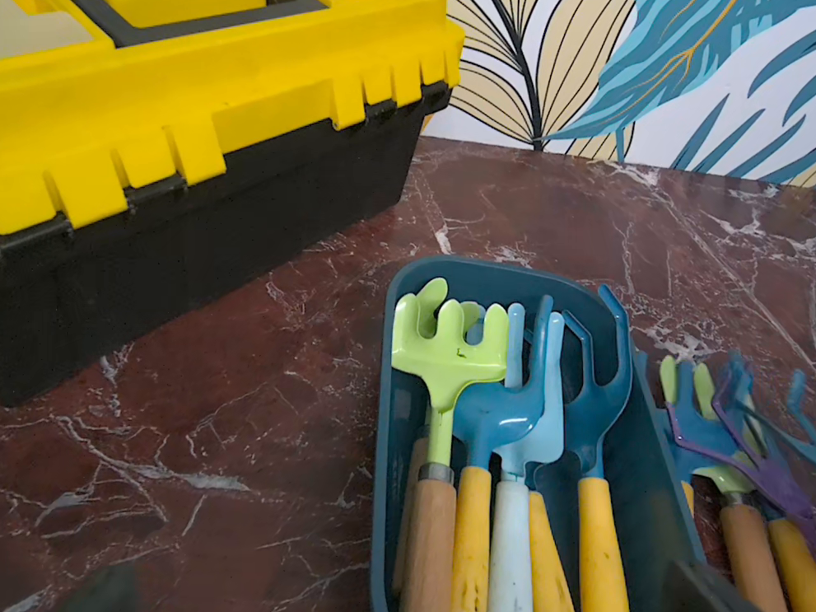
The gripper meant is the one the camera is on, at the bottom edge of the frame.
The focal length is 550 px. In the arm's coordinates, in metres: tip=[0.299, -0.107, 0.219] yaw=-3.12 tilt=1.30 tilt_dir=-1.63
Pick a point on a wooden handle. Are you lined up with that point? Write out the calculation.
Wooden handle: pixel (423, 607)
Where the gripper would land, going straight down: below the picture
Offset right in the picture: about 0.054 m
Offset up in the picture: about 0.050 m
Picture right, in the arm's axes = (cos(yaw), sin(yaw)) = (cos(-3.12), sin(-3.12)) = (-1.000, -0.022)
Picture up, in the arm's axes = (-sin(yaw), cos(yaw)) = (0.022, -1.000)
Move = offset right * picture right + offset up * picture up = 0.054 * (-1.000, -0.022) + 0.050 * (0.022, -1.000) = (-0.053, -0.051) m
Target = tip + move = (0.299, -0.107) + (-0.053, -0.051) = (0.246, -0.158) m
Length of the move = sqrt((-0.053)^2 + (-0.051)^2) = 0.074 m
Lined up (within 0.02 m)? 0.074 >= 0.02, so no
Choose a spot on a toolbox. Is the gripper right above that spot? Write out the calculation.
Toolbox: pixel (99, 113)
Where the gripper would land, going straight down: below the picture
Offset right in the picture: about -0.121 m
Offset up in the picture: about 0.186 m
Picture right, in the arm's axes = (cos(yaw), sin(yaw)) = (cos(-3.12), sin(-3.12)) = (-1.000, -0.022)
Picture up, in the arm's axes = (-sin(yaw), cos(yaw)) = (0.022, -1.000)
Move = offset right * picture right + offset up * picture up = -0.121 * (-1.000, -0.022) + 0.186 * (0.022, -1.000) = (0.125, -0.183) m
Target = tip + move = (0.299, -0.107) + (0.125, -0.183) = (0.424, -0.290) m
Length of the move = sqrt(0.125^2 + (-0.183)^2) = 0.222 m
Lined up (within 0.02 m)? 0.222 >= 0.02, so no
